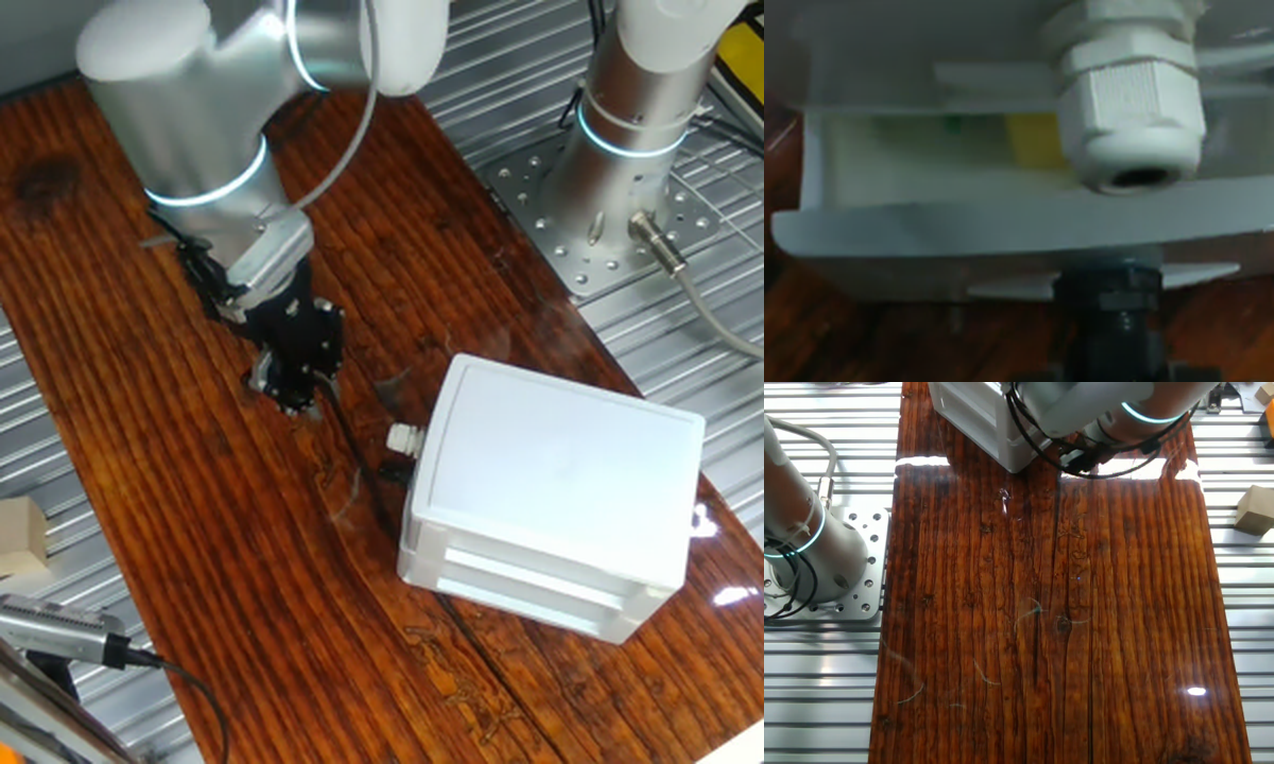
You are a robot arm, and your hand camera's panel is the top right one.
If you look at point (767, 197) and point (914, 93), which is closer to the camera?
point (914, 93)

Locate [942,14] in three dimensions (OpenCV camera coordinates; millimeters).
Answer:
(-15, -34, 185)

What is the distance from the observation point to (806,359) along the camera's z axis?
0.330m

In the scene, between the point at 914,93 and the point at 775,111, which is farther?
the point at 775,111

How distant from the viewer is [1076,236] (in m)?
0.200

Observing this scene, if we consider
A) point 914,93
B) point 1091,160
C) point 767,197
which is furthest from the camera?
point 767,197

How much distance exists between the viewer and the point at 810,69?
0.710 ft

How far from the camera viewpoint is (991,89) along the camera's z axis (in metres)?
0.230

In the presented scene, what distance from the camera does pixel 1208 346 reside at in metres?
0.325

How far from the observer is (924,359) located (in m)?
0.328

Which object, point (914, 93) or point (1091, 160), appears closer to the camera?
point (1091, 160)

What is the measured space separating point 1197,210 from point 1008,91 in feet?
0.188

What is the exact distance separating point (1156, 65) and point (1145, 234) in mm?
41

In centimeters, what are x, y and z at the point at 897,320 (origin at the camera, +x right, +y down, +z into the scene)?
(-3.9, 4.2, 33.2)

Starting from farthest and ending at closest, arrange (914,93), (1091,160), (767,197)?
(767,197), (914,93), (1091,160)

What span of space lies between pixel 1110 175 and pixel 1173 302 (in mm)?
160

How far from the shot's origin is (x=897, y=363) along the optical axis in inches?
12.92

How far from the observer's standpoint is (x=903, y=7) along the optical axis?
0.182 m

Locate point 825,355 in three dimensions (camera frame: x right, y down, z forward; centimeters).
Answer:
(-6.1, 5.2, 33.0)

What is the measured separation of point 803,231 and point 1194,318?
15.9cm

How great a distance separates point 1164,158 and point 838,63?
78 millimetres

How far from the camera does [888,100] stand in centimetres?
23.9
